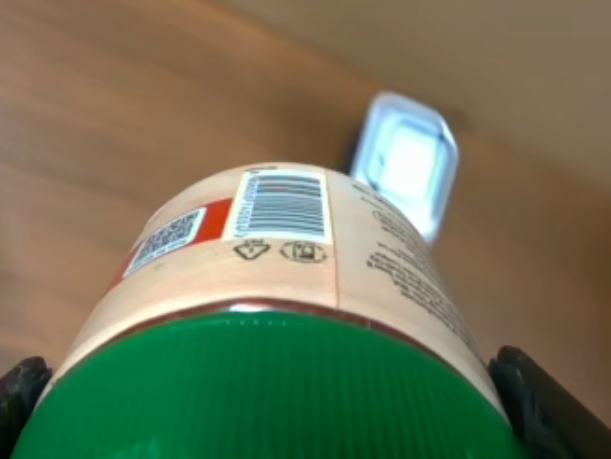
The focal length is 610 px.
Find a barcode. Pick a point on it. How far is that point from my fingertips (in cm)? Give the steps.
Where the fingertips would meet: pixel (269, 389), depth ≈ 9.5 cm
Barcode: pixel (280, 204), depth ≈ 10.0 cm
Ahead = object depth − fingertip depth = 10.0 − 9.5 = 0.5 cm
Right of the fingertips ≈ 0.2 cm
Down from the fingertips ≈ -2.9 cm
Straight-line distance = √(ahead² + right² + down²) = √(0.5² + 0.2² + (-2.9)²) = 2.9 cm
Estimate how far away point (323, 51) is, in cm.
66.5
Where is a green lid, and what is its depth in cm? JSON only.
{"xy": [233, 409], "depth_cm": 6.2}
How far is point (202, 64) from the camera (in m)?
0.602
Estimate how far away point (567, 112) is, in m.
0.661
